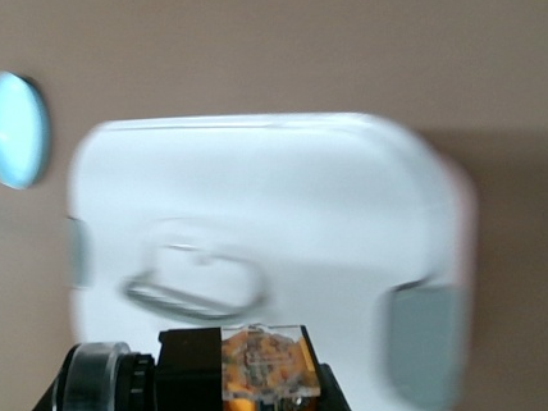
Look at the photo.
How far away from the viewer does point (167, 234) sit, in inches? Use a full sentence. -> Point (167, 234) has a depth from the camera of 14.5in.
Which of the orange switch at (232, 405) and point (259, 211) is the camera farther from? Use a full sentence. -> Given the orange switch at (232, 405) and point (259, 211), the farther one from the lens is point (259, 211).
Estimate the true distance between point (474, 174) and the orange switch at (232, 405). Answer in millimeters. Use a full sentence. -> The vector from point (474, 174) to the orange switch at (232, 405) has a length of 320mm.
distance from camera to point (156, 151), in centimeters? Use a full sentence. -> The camera is separated from point (156, 151) by 36.3cm.
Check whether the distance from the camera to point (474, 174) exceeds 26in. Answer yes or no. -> No.
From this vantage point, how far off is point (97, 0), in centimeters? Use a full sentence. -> Point (97, 0) is at a depth of 62.9cm.
